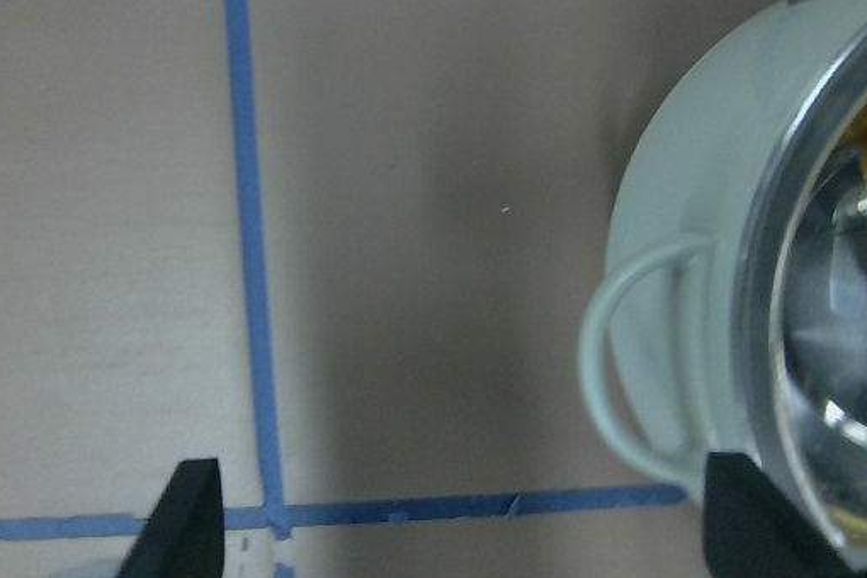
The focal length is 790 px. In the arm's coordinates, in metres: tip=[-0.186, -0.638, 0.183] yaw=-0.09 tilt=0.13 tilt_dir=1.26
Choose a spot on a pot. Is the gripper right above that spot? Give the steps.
Pot: pixel (743, 243)
Going straight down, the gripper lands at: (417, 329)
Gap right in the picture: about 0.080 m
Gap up in the picture: about 0.042 m
Picture right, in the arm's axes = (cos(yaw), sin(yaw)) = (cos(-0.09), sin(-0.09)) = (0.996, -0.090)
Picture up, in the arm's axes = (-sin(yaw), cos(yaw)) = (0.090, 0.996)
Move = gap right * picture right + gap up * picture up = 0.080 * (0.996, -0.090) + 0.042 * (0.090, 0.996) = (0.083, 0.035) m
Target = tip + move = (-0.186, -0.638) + (0.083, 0.035) = (-0.103, -0.603) m
Length of the move = sqrt(0.083^2 + 0.035^2) = 0.090 m
Lined up (within 0.02 m)? 0.090 >= 0.02, so no
